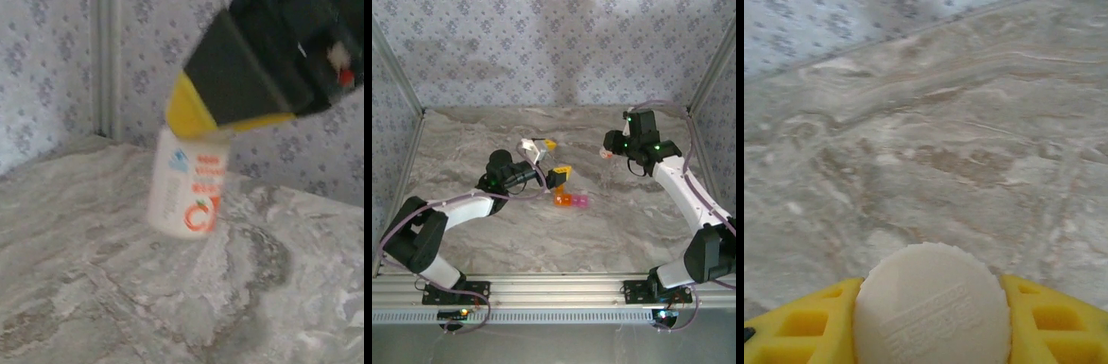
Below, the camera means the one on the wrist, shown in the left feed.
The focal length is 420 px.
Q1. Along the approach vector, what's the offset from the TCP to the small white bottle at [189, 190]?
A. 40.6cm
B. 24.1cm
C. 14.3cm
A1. C. 14.3cm

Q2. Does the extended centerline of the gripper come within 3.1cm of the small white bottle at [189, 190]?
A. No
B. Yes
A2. A. No

